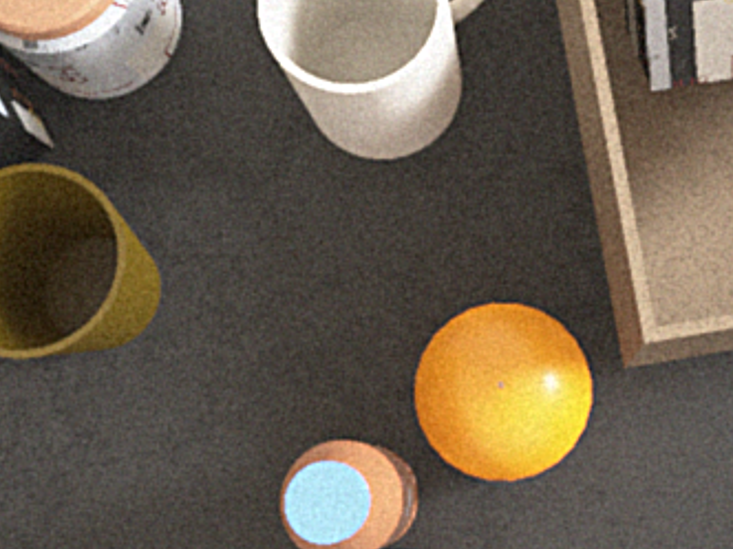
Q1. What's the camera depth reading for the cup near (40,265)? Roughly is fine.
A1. 26 in

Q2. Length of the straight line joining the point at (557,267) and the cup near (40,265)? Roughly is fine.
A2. 10 in

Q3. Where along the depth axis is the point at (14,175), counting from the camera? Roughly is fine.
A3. 23 in

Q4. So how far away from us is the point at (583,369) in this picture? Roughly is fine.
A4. 23 in

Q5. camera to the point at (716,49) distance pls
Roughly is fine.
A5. 23 in

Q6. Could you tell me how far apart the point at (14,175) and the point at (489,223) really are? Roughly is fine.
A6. 8 in

